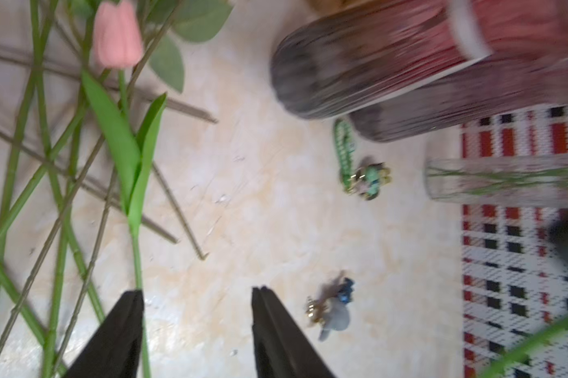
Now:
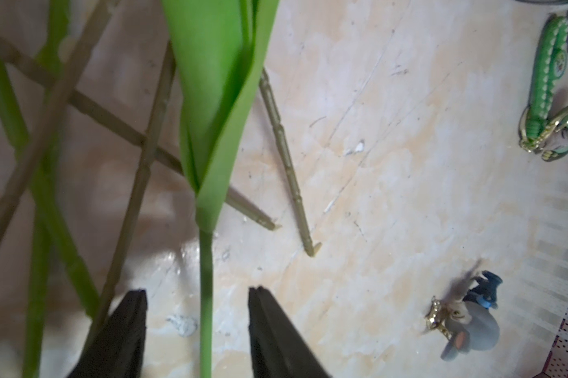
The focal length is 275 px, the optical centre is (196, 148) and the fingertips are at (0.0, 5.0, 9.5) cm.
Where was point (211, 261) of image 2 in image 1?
[140, 260]
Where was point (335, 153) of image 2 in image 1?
[208, 202]
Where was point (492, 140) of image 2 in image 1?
[319, 190]
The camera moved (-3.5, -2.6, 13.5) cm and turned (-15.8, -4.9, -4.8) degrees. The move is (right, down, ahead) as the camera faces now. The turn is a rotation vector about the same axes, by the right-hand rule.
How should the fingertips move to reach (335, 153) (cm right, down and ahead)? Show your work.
Same point in image 1: (208, 202)
Lens distortion: small
Corrected for the turn = (208, 202) rotated by (15.8, 4.9, 4.8) degrees = (230, 127)
Shift in x = 230 − 335 = -105 px
Pixels from centre = 230 − 196 = 34 px
Depth = (focal length × move right − pixels from centre × move ahead) / shift = (275 × (-3.5) − 34 × 13.5) / (-105) = (-962.5 − 459) / (-105) = -1421.5 / (-105) = 13.5 cm
Right of the camera = (x − centre x) × depth / focal length = (335 − 196) × 13.5 / 275 = 6.8 cm
Down from the camera = (y − centre y) × depth / focal length = (153 − 148) × 13.5 / 275 = 0.2 cm
From the fingertips = (right, down, depth) − fingertips = (6.8, 0.2, 13.5) − (0.0, 5.0, 9.5) = (6.8, -4.8, 4.0) cm
Is that point where the fingertips would close? no
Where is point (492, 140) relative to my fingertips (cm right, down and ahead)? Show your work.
Same point in image 1: (319, 190)
Lens distortion: small
Corrected for the turn = (319, 190) rotated by (15.8, 4.9, 4.8) degrees = (346, 125)
Shift in x = 346 − 492 = -146 px
Pixels from centre = 346 − 196 = 150 px
Depth = (focal length × move right − pixels from centre × move ahead) / shift = (275 × (-3.5) − 150 × 13.5) / (-146) = (-962.5 − 2025) / (-146) = -2987.5 / (-146) = 20.5 cm
Right of the camera = (x − centre x) × depth / focal length = (492 − 196) × 20.5 / 275 = 22.1 cm
Down from the camera = (y − centre y) × depth / focal length = (140 − 148) × 20.5 / 275 = -0.6 cm
From the fingertips = (right, down, depth) − fingertips = (22.1, -0.6, 20.5) − (0.0, 5.0, 9.5) = (22.1, -5.6, 11.0) cm
Is that point where the fingertips would close? no
